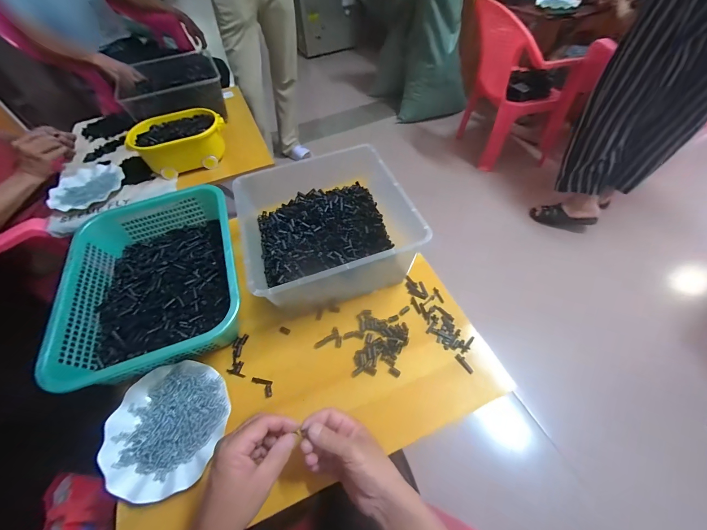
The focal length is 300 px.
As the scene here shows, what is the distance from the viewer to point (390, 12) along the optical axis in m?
1.66

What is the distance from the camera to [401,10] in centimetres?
161.5

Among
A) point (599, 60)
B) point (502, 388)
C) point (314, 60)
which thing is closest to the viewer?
point (502, 388)

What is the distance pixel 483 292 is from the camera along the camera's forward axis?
1513 mm

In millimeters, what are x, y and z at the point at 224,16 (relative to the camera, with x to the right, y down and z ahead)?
(-494, -949, 1137)

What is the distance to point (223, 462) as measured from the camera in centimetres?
31.1

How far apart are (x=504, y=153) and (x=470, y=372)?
1554 millimetres

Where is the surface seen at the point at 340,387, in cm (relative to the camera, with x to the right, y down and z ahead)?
(-2.1, 19.9, 48.3)

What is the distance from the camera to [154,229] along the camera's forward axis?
68.3 centimetres

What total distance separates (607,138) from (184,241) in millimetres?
1383

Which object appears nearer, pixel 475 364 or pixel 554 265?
pixel 475 364

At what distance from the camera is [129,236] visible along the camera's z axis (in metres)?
0.67

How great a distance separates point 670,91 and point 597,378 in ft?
3.50

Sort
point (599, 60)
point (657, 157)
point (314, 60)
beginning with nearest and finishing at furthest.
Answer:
1. point (657, 157)
2. point (599, 60)
3. point (314, 60)

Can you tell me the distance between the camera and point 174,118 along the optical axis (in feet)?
2.86

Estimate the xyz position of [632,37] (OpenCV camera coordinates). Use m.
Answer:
(0.838, -0.684, 0.894)

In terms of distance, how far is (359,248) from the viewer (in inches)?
24.36

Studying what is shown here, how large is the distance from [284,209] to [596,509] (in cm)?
158.2

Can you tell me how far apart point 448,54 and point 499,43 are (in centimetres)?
47.9

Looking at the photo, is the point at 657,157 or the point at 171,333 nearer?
the point at 171,333

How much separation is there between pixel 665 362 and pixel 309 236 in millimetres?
1433

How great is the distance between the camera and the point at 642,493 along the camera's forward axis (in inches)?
42.15

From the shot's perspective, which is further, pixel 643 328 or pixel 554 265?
pixel 554 265
